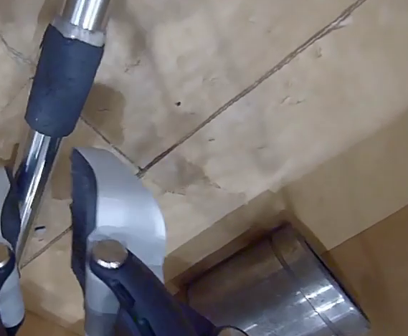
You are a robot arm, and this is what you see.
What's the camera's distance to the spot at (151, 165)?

~0.145 m

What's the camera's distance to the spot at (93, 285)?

~0.081 m

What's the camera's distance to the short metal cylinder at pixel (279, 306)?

~0.160 m

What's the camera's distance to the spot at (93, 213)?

~0.091 m

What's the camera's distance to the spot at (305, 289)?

~0.158 m

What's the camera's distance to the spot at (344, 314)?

~0.160 m

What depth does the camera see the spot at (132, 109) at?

~0.128 m

